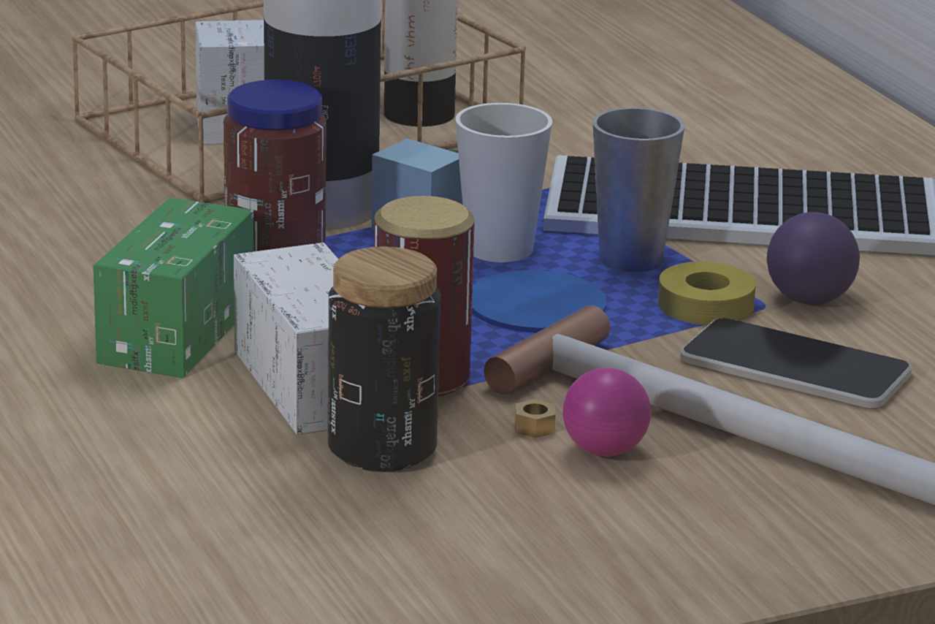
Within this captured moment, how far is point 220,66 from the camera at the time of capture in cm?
224.8

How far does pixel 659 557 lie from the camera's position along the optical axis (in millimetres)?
1675

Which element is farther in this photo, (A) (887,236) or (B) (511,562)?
(A) (887,236)

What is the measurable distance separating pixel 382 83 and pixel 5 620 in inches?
36.55

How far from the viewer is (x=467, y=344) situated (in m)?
1.86

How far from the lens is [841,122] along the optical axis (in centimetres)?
236.0

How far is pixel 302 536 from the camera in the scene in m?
1.69

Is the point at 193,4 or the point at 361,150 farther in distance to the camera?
the point at 193,4

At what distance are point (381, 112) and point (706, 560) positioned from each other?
779mm

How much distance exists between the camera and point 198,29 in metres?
2.28

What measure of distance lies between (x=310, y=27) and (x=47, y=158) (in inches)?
11.87

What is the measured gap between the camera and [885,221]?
2119 millimetres

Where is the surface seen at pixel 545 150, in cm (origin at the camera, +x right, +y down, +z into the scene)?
(5.7, -11.9, 204.6)

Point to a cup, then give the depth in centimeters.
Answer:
[635, 184], 202.5 centimeters

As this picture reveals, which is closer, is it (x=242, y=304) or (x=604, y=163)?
(x=242, y=304)

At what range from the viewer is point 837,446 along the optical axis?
176.7cm

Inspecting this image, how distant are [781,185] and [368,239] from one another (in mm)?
334

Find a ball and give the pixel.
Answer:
(813, 258)

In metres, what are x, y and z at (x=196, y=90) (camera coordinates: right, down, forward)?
(-0.225, -0.183, 2.314)
